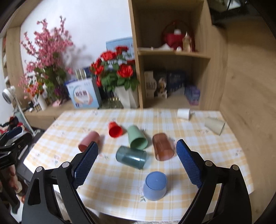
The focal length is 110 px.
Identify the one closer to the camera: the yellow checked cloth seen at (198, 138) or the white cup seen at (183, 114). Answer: Between the yellow checked cloth seen at (198, 138) and the white cup seen at (183, 114), the one more in the foreground is the yellow checked cloth.
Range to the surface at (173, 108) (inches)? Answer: Seen from the camera, the surface at (173, 108) lies at a depth of 27.6 inches.
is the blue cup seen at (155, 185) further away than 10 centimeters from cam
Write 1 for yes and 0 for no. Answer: 1
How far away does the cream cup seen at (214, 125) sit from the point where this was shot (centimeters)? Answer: The z-distance from the camera to the cream cup seen at (214, 125) is 41.4 centimeters.
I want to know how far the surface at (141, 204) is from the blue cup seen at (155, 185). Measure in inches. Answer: From the surface at (141, 204) to the blue cup seen at (155, 185) it is 4.6 inches.
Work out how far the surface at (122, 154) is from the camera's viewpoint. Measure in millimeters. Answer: The surface at (122, 154) lies at roughly 342 millimeters from the camera.
